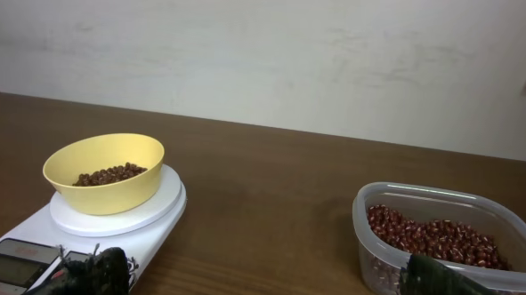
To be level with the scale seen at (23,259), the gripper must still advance 5.3 inches.
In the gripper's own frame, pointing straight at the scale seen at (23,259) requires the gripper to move down.
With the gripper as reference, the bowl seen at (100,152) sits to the left.
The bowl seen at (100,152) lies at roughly 14.2 inches from the camera.
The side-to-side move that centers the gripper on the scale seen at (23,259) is 9.2 inches left.
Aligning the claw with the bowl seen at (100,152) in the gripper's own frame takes 8.4 inches left and 2.8 inches down.
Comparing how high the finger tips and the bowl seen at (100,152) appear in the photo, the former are lower.
